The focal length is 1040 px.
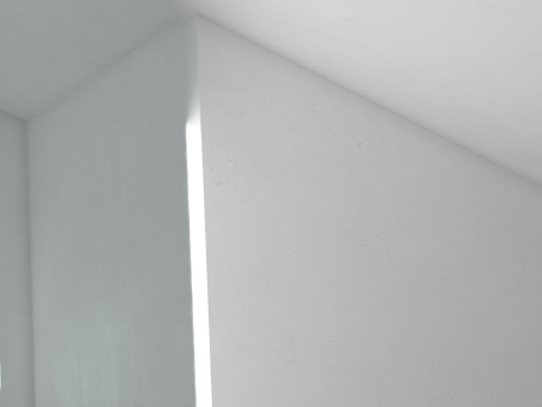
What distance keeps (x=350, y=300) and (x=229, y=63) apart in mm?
1054

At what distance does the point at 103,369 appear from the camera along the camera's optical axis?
533cm

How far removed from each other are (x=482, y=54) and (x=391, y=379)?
4.71ft

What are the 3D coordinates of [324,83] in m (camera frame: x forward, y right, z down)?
(4.19, 0.21, -0.48)

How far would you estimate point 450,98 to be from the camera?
13.0 ft

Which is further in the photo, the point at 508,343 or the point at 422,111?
the point at 508,343

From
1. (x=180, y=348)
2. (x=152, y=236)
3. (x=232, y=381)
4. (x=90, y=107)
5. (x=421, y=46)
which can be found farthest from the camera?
(x=90, y=107)

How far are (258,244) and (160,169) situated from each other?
64cm

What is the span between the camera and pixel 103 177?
5.25m

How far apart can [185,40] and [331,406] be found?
154 centimetres

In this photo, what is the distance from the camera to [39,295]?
674 cm

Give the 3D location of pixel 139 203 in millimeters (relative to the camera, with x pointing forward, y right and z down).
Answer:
(4690, -592, 0)

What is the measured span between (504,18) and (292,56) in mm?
1109

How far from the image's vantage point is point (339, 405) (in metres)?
4.14

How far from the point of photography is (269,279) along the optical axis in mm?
4041

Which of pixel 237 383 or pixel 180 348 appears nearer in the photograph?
pixel 237 383

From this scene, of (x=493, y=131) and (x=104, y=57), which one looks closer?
(x=493, y=131)

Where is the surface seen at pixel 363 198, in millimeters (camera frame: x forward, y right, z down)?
(4230, 373, -19)

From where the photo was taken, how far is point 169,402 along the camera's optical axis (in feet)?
14.3

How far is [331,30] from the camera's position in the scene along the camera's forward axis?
3.70 m

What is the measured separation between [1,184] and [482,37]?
438 centimetres

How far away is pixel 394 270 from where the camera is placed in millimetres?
4271

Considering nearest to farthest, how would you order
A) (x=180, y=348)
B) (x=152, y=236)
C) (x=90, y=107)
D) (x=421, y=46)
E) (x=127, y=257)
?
(x=421, y=46) < (x=180, y=348) < (x=152, y=236) < (x=127, y=257) < (x=90, y=107)
